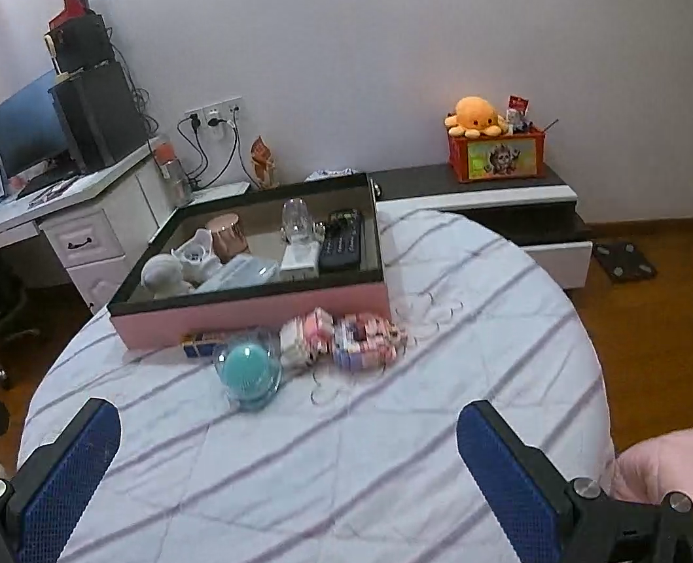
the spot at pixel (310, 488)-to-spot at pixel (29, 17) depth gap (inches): 33
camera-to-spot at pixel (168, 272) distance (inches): 16
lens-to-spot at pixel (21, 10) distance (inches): 41
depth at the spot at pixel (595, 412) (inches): 10
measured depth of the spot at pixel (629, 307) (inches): 48
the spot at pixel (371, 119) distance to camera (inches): 56
